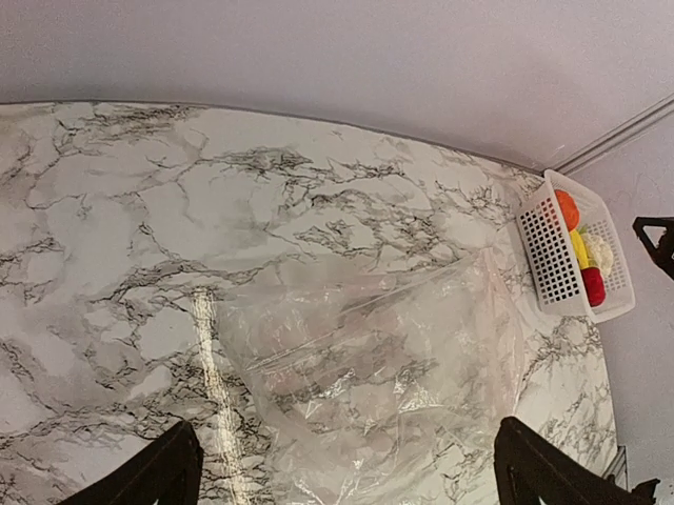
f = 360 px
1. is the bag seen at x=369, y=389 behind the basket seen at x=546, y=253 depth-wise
nope
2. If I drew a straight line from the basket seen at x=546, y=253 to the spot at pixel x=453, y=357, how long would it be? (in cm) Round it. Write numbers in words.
twenty-six centimetres
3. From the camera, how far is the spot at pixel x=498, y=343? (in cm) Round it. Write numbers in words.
forty-six centimetres
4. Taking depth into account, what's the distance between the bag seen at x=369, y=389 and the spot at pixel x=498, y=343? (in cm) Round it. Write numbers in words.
twenty-three centimetres
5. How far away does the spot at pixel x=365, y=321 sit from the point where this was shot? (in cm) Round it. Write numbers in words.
thirty-six centimetres
